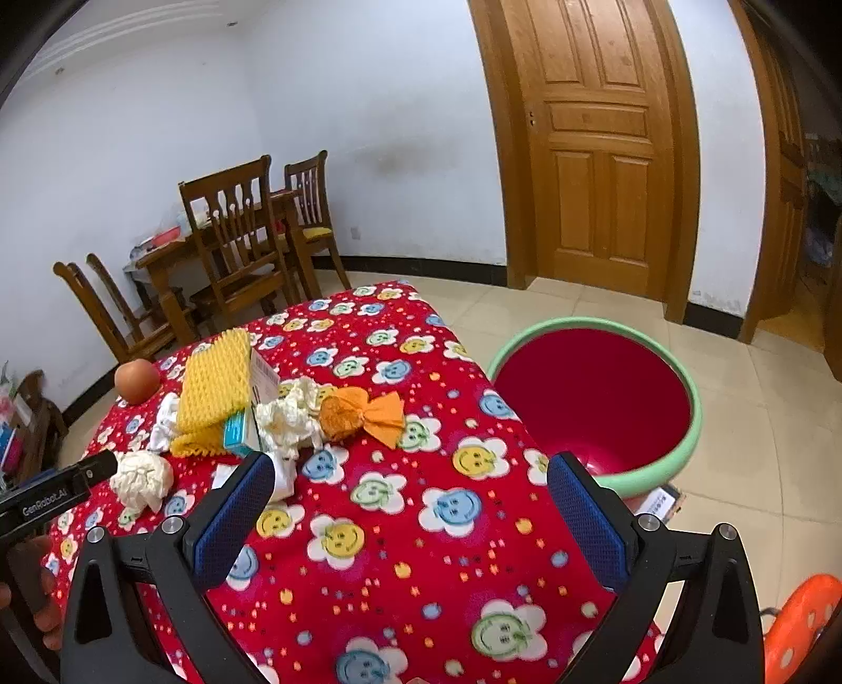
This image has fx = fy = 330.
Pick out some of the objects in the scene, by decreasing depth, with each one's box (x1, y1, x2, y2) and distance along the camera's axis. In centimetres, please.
- wooden chair: [284, 150, 351, 289], 169.4 cm
- wooden chair: [179, 155, 299, 327], 114.2 cm
- wooden dining table: [124, 189, 321, 346], 91.2 cm
- crumpled white paper: [147, 393, 180, 454], 24.3 cm
- orange fabric bow: [319, 387, 404, 449], 24.1 cm
- crumpled white paper: [254, 376, 324, 502], 21.9 cm
- cardboard box: [223, 349, 280, 458], 20.2 cm
- wooden dining table: [45, 280, 615, 684], 16.1 cm

